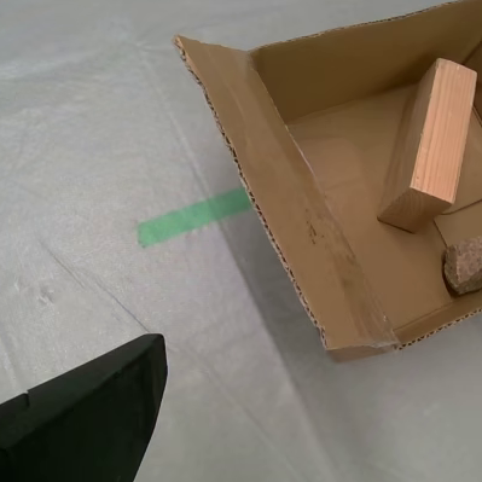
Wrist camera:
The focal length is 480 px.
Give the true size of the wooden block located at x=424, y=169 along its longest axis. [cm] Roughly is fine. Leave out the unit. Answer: 14
